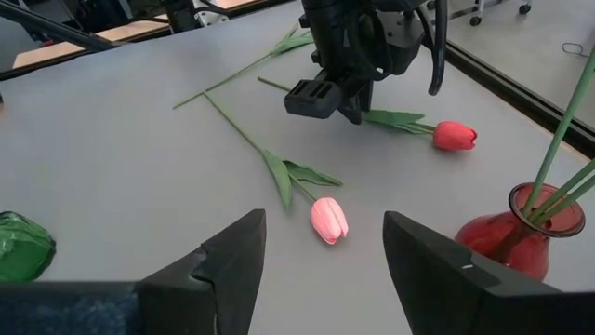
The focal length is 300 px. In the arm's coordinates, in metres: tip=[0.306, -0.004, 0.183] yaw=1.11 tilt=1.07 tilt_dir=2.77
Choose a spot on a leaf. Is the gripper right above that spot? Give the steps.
Leaf: pixel (304, 172)
Spot straight below the gripper: (348, 334)
Error right in the picture ≈ -0.034 m
Error up in the picture ≈ 0.170 m
Picture right, in the arm's axes = (cos(yaw), sin(yaw)) = (cos(1.11), sin(1.11)) = (0.445, 0.896)
Picture up, in the arm's axes = (-sin(yaw), cos(yaw)) = (-0.896, 0.445)
Move = error right × picture right + error up × picture up = -0.034 × (0.445, 0.896) + 0.170 × (-0.896, 0.445) = (-0.167, 0.045) m
Target = tip + move = (0.306, -0.004) + (-0.167, 0.045) = (0.139, 0.041) m
Distance to move = √((-0.167)² + 0.045²) = 0.173 m
Lined up (within 0.02 m)? 0.173 ≥ 0.02, so no
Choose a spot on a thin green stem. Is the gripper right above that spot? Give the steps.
Thin green stem: pixel (218, 107)
Spot straight below the gripper: (348, 334)
Error right in the picture ≈ -0.165 m
Error up in the picture ≈ 0.311 m
Picture right, in the arm's axes = (cos(yaw), sin(yaw)) = (cos(1.11), sin(1.11)) = (0.445, 0.896)
Picture up, in the arm's axes = (-sin(yaw), cos(yaw)) = (-0.896, 0.445)
Move = error right × picture right + error up × picture up = -0.165 × (0.445, 0.896) + 0.311 × (-0.896, 0.445) = (-0.352, -0.009) m
Target = tip + move = (0.306, -0.004) + (-0.352, -0.009) = (-0.046, -0.013) m
Distance to move = √((-0.352)² + (-0.009)²) = 0.352 m
Lined up (within 0.02 m)? 0.352 ≥ 0.02, so no
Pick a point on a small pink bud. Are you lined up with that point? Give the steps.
Small pink bud: pixel (329, 221)
Spot straight below the gripper: (348, 334)
Error right in the picture ≈ -0.008 m
Error up in the picture ≈ 0.094 m
Picture right, in the arm's axes = (cos(yaw), sin(yaw)) = (cos(1.11), sin(1.11)) = (0.445, 0.896)
Picture up, in the arm's axes = (-sin(yaw), cos(yaw)) = (-0.896, 0.445)
Move = error right × picture right + error up × picture up = -0.008 × (0.445, 0.896) + 0.094 × (-0.896, 0.445) = (-0.088, 0.035) m
Target = tip + move = (0.306, -0.004) + (-0.088, 0.035) = (0.218, 0.031) m
Distance to move = √((-0.088)² + 0.035²) = 0.095 m
Lined up (within 0.02 m)? 0.095 ≥ 0.02, so no
